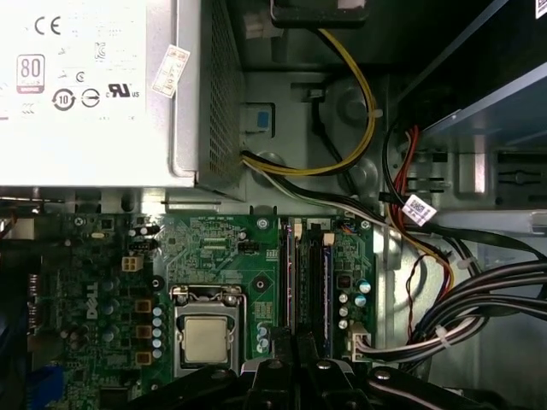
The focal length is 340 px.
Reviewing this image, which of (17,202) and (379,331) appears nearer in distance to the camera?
(17,202)

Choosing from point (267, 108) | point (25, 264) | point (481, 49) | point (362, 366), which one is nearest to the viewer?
point (481, 49)

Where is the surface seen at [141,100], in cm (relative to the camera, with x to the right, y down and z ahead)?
(-3.9, -3.2, 10.1)

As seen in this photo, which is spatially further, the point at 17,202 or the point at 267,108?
the point at 267,108

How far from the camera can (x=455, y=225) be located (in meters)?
0.155

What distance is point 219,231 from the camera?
0.795ft

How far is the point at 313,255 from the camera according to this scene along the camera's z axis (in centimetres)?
23.4

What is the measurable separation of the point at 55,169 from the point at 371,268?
0.200 m

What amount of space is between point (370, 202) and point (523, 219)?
13.5 centimetres

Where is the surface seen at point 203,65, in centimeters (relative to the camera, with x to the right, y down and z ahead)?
(-2.2, -4.6, 10.7)

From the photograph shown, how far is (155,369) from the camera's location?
23.9 cm

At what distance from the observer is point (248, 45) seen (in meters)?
0.208

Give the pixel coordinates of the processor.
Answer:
[206, 340]

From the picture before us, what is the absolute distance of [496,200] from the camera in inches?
9.63

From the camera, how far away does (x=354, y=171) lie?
249 mm

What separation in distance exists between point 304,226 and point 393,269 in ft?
0.239

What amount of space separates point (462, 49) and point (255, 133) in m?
0.140

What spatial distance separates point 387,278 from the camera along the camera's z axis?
245mm
